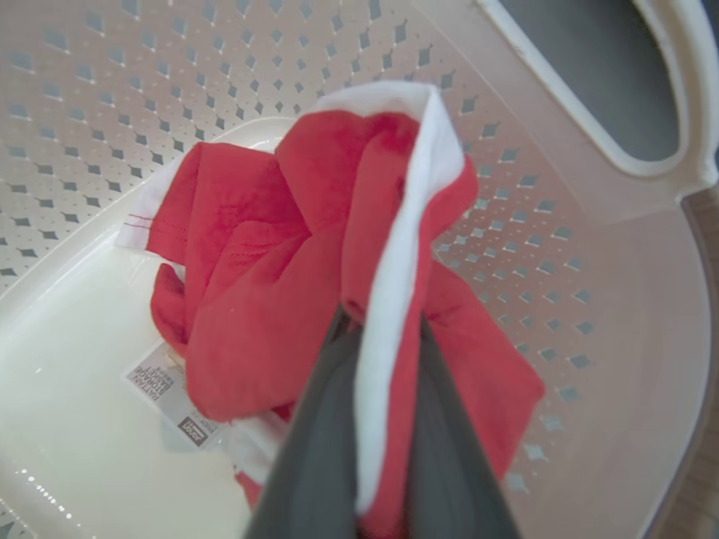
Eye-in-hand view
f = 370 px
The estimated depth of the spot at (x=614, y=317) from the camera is 121 mm.
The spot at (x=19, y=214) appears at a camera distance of 169 mm.
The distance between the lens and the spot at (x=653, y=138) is 285 mm.
